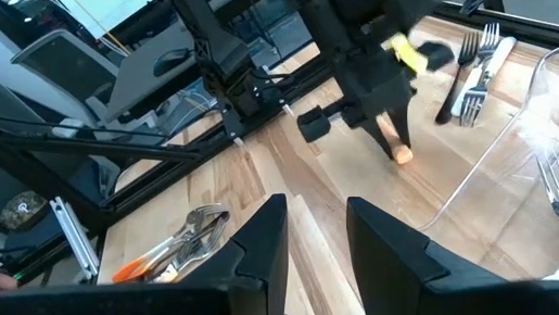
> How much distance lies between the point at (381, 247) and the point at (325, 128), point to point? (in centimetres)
Around 31 cm.
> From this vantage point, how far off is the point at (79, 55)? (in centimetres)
Looks like 185 cm.
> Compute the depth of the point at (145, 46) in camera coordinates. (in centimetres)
It's 144 cm away.
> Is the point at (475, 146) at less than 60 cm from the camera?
Yes.
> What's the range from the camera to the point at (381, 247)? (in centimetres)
Looks like 8 cm.
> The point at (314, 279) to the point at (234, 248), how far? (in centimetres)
roughly 33 cm
